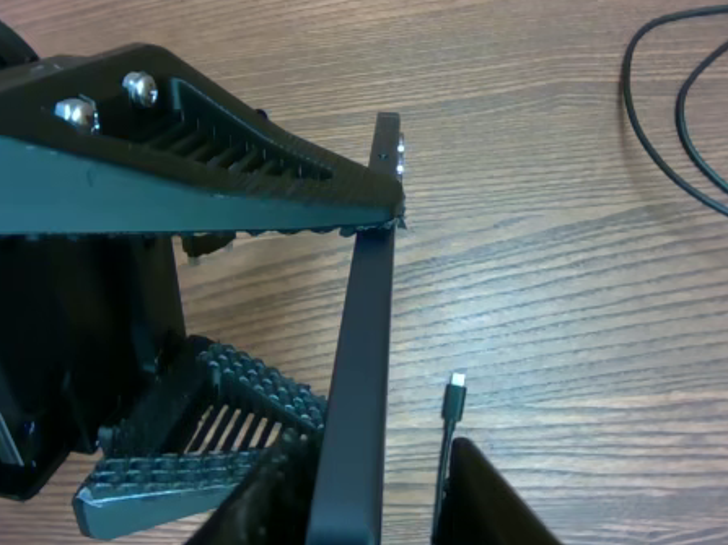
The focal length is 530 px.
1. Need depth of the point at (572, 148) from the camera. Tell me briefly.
Approximately 35.4 cm.
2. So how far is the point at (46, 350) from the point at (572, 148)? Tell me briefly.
Close to 33.2 cm.
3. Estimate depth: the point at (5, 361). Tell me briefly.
Somewhere near 11.2 cm.
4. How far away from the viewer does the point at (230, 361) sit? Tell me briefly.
Depth: 17.9 cm.
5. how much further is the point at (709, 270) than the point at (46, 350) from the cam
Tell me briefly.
Something like 19.5 cm.
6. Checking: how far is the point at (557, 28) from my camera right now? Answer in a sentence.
It's 38.5 cm away.
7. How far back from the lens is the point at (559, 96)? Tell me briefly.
36.7 cm.
